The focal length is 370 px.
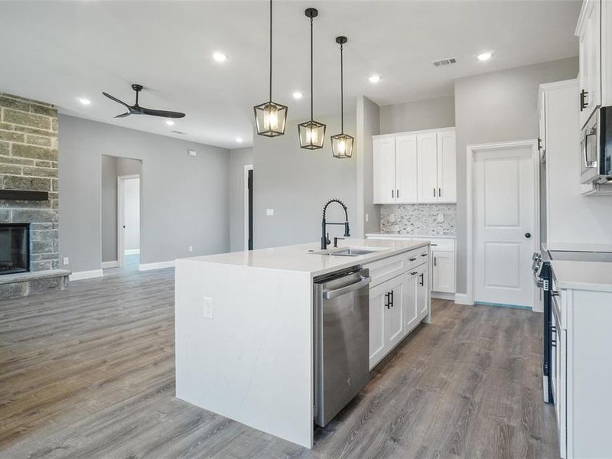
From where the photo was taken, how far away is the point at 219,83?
16.3ft

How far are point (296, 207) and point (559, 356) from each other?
521 cm

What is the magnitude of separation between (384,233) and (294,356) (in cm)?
397

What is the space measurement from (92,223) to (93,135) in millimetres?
1640

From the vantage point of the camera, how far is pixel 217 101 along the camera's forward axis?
18.9 feet

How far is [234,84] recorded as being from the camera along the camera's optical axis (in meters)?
5.02

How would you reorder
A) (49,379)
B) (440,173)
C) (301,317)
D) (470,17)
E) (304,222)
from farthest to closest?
1. (304,222)
2. (440,173)
3. (470,17)
4. (49,379)
5. (301,317)

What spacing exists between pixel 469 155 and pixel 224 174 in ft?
21.0

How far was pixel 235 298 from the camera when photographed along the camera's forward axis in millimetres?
2061

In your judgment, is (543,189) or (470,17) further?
(543,189)

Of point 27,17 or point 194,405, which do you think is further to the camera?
point 27,17

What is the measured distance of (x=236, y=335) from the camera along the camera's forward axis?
206cm

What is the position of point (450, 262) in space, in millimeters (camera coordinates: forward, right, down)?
(4822, 1926, 433)

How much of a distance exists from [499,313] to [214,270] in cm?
357

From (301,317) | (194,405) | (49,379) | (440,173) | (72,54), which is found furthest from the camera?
(440,173)

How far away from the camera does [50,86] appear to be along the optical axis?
5.19 metres

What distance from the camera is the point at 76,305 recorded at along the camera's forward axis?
16.0 feet

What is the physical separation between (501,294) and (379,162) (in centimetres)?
254

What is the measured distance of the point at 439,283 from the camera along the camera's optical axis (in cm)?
490

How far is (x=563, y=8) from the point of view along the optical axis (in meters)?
3.09

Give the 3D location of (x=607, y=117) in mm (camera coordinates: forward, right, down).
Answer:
(1776, 1506, -560)

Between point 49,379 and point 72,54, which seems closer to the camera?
point 49,379

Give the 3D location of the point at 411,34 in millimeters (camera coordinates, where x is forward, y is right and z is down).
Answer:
(3606, 1047, -1940)
